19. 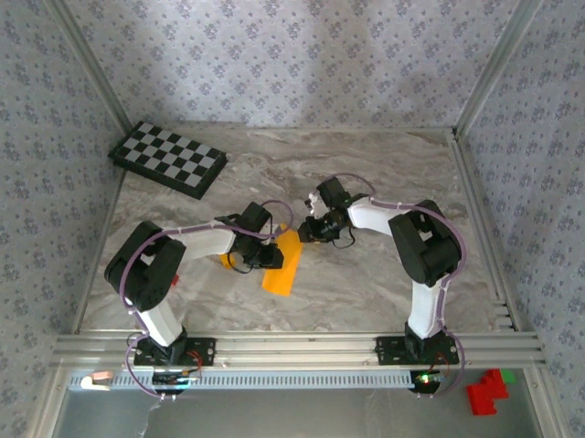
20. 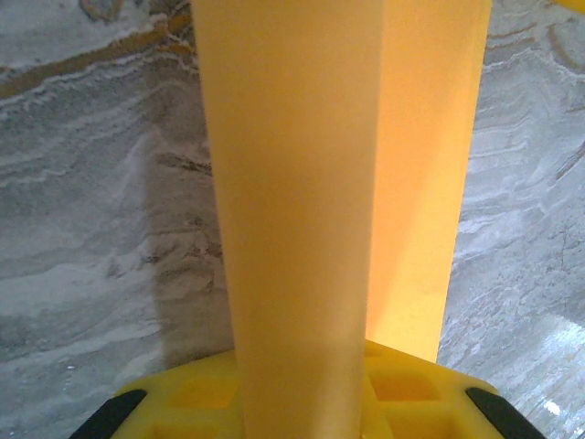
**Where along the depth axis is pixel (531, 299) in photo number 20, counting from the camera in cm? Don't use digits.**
fourteen centimetres

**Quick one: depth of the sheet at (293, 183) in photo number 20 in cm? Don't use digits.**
four centimetres

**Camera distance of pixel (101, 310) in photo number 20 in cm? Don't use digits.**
seven centimetres

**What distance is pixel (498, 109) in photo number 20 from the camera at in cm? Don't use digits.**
ten centimetres

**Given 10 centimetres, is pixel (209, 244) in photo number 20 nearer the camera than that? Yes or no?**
yes

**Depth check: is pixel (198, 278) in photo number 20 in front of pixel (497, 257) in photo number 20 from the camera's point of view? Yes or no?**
yes

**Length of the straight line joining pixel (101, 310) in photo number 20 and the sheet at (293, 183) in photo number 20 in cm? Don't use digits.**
five centimetres

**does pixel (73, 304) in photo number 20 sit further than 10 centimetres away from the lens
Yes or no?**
no

